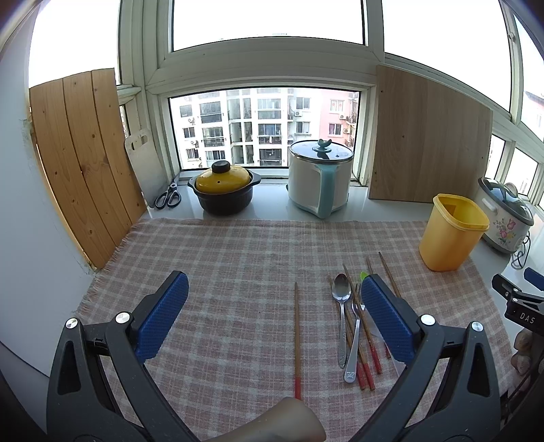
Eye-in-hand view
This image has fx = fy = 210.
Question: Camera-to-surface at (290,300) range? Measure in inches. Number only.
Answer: 13.3

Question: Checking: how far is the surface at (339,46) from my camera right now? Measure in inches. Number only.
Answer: 16.5

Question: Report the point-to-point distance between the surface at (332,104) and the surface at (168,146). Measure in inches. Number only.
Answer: 22.3

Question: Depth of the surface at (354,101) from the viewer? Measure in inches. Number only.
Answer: 22.2

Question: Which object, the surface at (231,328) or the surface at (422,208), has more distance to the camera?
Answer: surface at (422,208)

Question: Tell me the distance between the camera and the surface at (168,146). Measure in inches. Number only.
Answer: 25.2

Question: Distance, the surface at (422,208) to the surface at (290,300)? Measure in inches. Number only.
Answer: 20.8

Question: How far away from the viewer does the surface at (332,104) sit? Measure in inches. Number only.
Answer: 22.9

